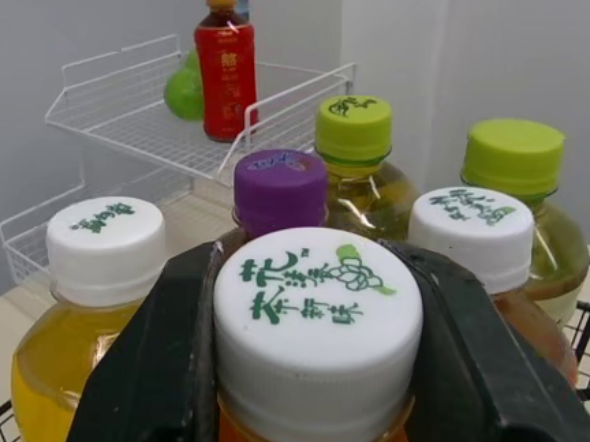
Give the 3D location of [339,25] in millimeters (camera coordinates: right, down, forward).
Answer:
(72, -319, 874)

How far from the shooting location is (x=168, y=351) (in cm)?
6.5

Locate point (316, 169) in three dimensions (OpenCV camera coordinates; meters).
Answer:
(0.006, -0.015, 0.155)

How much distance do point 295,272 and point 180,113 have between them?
0.55m

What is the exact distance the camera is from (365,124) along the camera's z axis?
20.1 cm

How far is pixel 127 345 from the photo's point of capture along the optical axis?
6.6 centimetres

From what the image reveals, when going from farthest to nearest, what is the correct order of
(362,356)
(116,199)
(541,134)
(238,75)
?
(238,75) > (541,134) > (116,199) > (362,356)

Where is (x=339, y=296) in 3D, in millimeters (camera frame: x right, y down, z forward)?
(6, 11, 77)

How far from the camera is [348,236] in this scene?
0.09 metres

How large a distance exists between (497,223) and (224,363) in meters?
0.09

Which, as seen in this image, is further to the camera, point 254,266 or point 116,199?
point 116,199

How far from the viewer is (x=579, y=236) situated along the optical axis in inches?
9.26

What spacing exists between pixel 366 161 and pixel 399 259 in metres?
0.13

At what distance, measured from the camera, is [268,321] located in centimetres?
7.3

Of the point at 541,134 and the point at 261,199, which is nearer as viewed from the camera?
the point at 261,199

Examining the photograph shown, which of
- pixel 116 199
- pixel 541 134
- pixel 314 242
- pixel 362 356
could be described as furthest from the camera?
pixel 541 134

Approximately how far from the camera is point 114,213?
0.442 feet

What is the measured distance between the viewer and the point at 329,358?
0.223 feet

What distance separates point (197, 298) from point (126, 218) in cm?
6.7

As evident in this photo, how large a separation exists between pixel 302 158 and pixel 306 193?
15 millimetres

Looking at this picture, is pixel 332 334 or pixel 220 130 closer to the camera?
pixel 332 334

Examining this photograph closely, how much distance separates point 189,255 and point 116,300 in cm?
5.4

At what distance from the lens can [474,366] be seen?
0.06 meters
